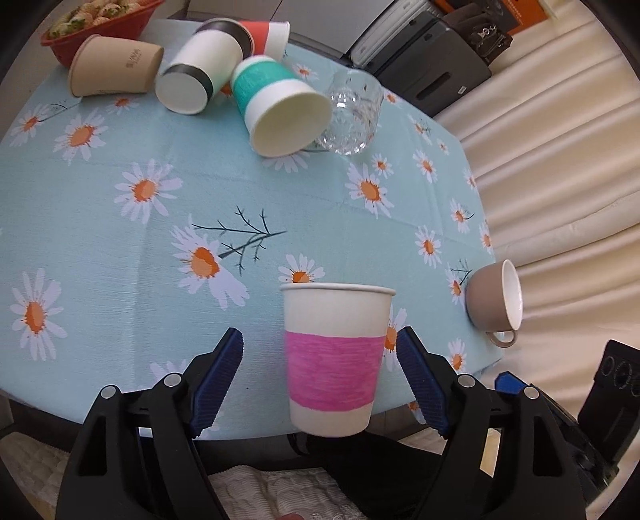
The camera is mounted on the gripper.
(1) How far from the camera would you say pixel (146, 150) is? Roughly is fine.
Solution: Along the camera's viewing axis, pixel (146, 150) is 6in out.
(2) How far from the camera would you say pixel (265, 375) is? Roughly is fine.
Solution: Along the camera's viewing axis, pixel (265, 375) is 6in out.
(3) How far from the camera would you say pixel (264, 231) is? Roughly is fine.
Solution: Along the camera's viewing axis, pixel (264, 231) is 7in out.
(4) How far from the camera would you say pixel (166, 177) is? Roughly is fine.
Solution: Along the camera's viewing axis, pixel (166, 177) is 6in out.
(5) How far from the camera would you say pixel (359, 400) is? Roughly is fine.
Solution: Along the camera's viewing axis, pixel (359, 400) is 5in out.
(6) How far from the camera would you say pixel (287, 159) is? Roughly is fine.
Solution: Along the camera's viewing axis, pixel (287, 159) is 8in out.
